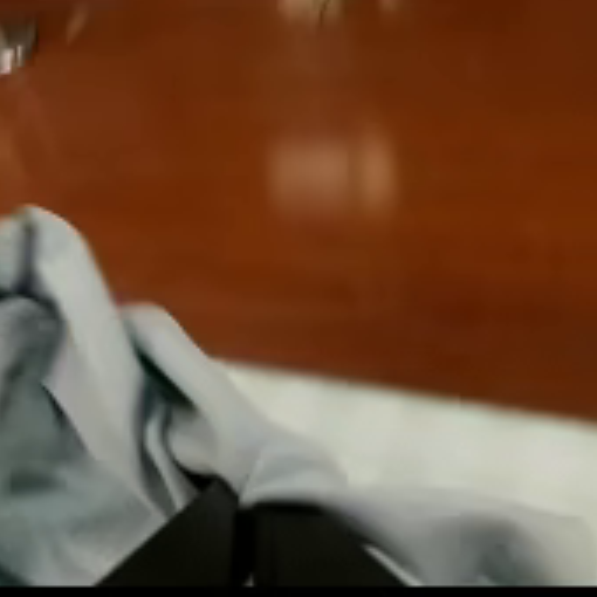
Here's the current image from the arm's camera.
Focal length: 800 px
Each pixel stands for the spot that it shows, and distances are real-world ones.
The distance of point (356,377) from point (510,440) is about 15 centimetres.
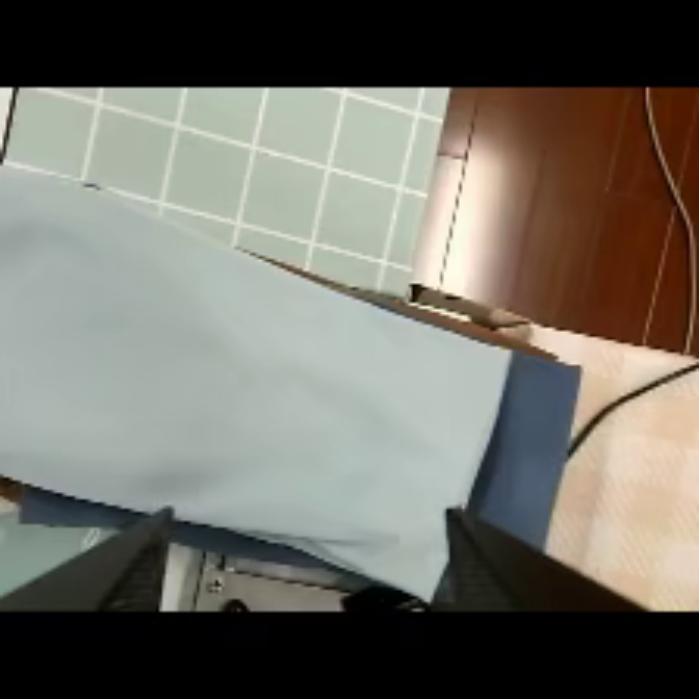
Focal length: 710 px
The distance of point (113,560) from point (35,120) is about 38 centimetres.
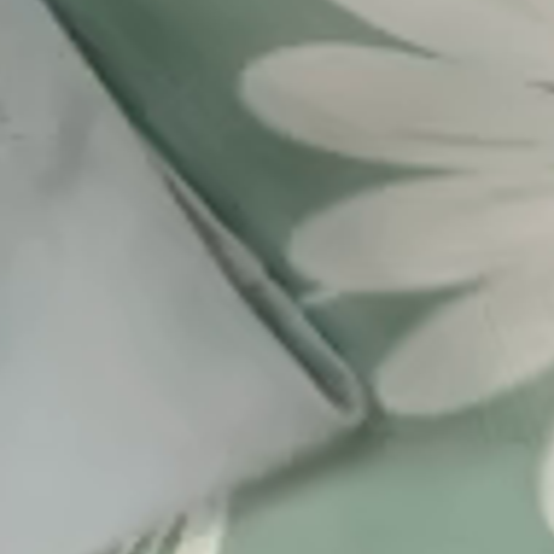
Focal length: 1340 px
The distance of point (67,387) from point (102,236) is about 3 centimetres.
